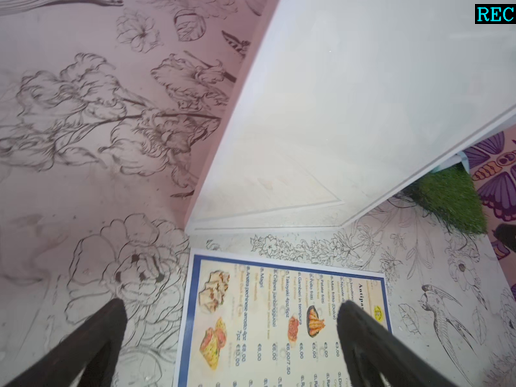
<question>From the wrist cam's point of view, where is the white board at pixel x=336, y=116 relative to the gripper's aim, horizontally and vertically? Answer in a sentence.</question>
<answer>6.6 centimeters to the right and 6.4 centimeters up should do it.</answer>
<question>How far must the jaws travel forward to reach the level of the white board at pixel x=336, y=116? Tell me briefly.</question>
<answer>Still 8.2 centimeters.</answer>
